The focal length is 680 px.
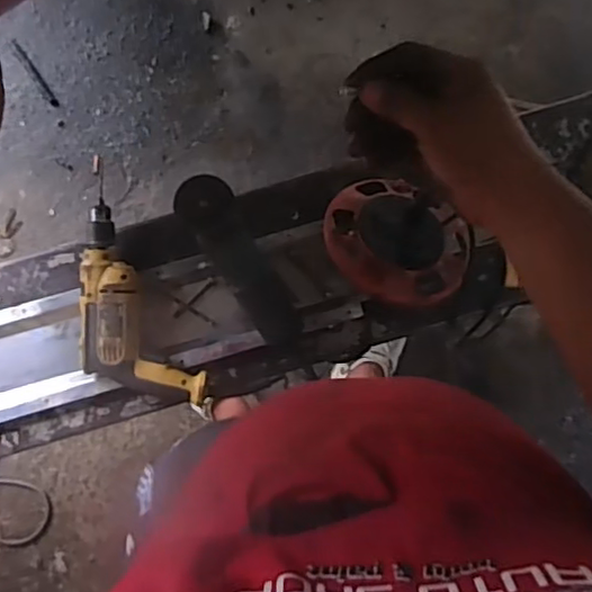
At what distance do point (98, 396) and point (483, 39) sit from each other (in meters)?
1.14

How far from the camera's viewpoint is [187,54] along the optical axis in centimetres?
143.1

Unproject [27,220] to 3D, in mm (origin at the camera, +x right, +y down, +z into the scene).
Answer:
(-579, -166, 1414)

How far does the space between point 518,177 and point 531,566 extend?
247mm

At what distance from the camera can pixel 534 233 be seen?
45.9 cm

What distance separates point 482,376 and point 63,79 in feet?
3.60

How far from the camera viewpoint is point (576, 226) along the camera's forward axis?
0.45m

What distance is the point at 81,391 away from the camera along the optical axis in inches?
37.39

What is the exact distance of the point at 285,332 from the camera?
3.227 ft

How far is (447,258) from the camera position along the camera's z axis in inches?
37.04

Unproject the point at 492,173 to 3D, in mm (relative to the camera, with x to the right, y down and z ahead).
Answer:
(129, -83, 462)

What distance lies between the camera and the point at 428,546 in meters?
0.33

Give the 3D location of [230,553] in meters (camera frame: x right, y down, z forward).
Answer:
(-0.032, 0.120, 0.328)

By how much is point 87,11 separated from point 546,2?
1.01 meters

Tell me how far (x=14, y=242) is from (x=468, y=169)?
119.5cm

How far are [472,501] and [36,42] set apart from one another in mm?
1372

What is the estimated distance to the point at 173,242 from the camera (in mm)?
963

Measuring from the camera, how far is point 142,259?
95.6 cm
